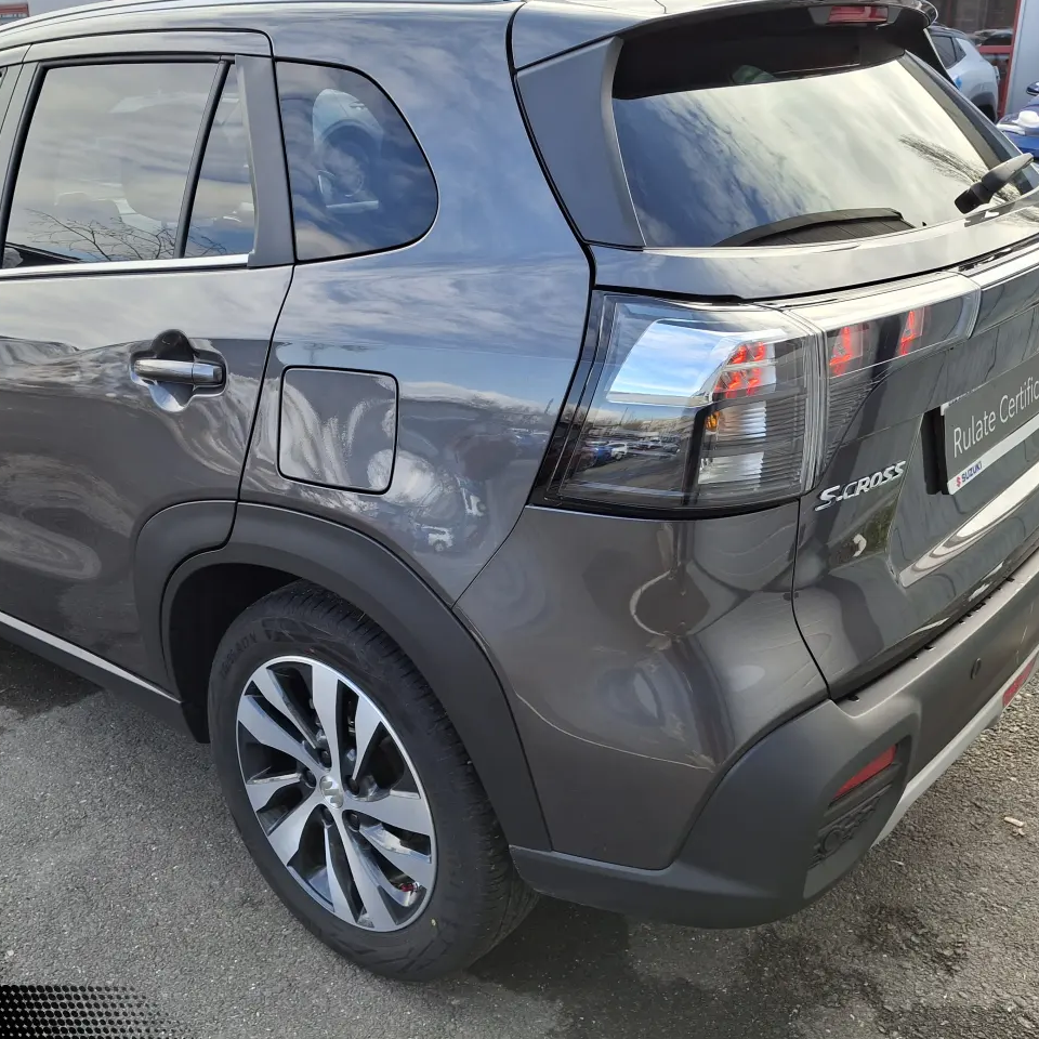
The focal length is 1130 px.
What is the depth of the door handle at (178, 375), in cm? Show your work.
Opposite edges: (131, 369), (225, 375)
True size: about 14.8 cm
Size in the image = sqrt((225 - 131)^2 + (375 - 369)^2) = 94 px
Depth = focal length * true size / size in the image = 1130 * 14.8 / 94 = 177.9 cm
